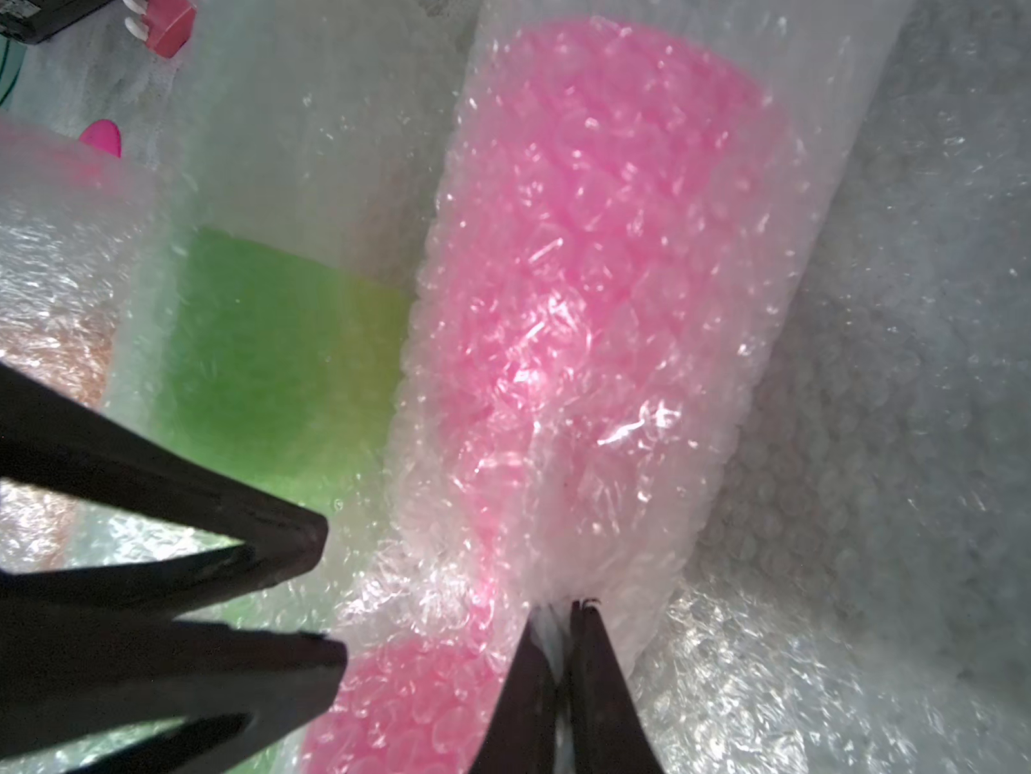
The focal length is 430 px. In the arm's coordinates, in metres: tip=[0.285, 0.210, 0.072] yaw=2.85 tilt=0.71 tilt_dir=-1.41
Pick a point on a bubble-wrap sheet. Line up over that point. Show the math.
Bubble-wrap sheet: at (42, 208)
Spot straight below the gripper: (619, 565)
Gap right in the image ≈ -0.196 m
Gap up in the image ≈ 0.119 m
Image right, in the arm's axes = (cos(yaw), sin(yaw)) = (cos(2.85), sin(2.85)) = (-0.958, 0.287)
Image up, in the arm's axes = (-sin(yaw), cos(yaw)) = (-0.287, -0.958)
Move = gap right × image right + gap up × image up = -0.196 × (-0.958, 0.287) + 0.119 × (-0.287, -0.958) = (0.154, -0.170) m
New position = tip + move = (0.285, 0.210) + (0.154, -0.170) = (0.439, 0.040) m
Distance to move = √(0.154² + (-0.170)²) = 0.229 m
Lined up to begin with (within 0.02 m)? 0.229 ≥ 0.02, so no
